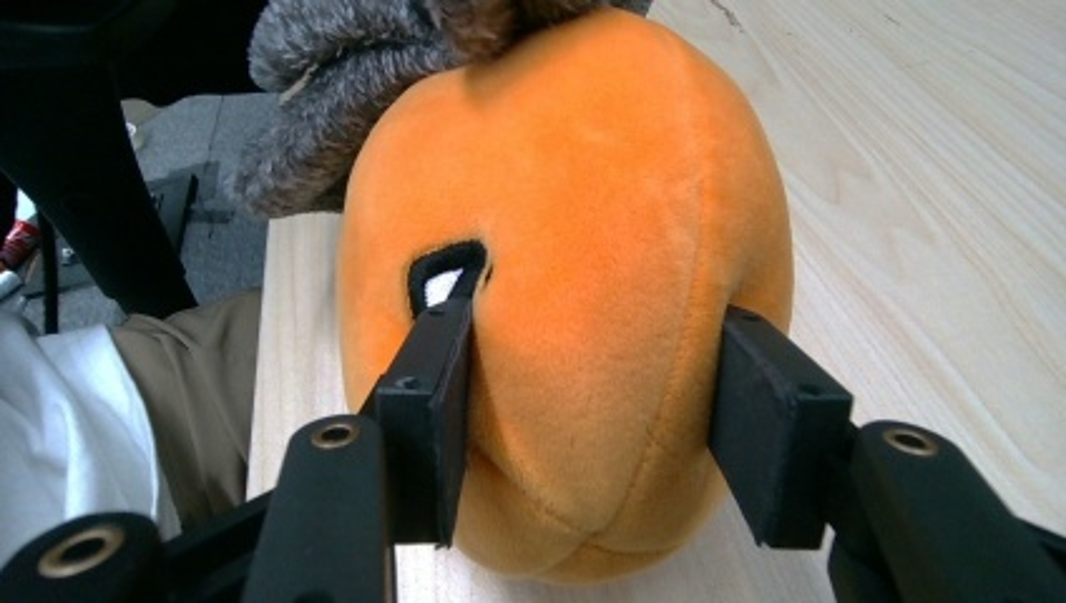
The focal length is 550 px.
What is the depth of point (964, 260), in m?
0.202
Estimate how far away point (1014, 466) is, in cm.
15.7
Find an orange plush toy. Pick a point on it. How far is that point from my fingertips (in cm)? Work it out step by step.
Where the fingertips would meet: pixel (576, 333), depth ≈ 11.2 cm
Orange plush toy: pixel (564, 174), depth ≈ 8.9 cm
Ahead = object depth − fingertip depth = 8.9 − 11.2 = -2.3 cm
Right of the fingertips ≈ -0.4 cm
Down from the fingertips ≈ -2.7 cm
Distance = √(ahead² + right² + down²) = √((-2.3)² + (-0.4)² + (-2.7)²) = 3.6 cm
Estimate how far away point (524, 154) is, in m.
0.093
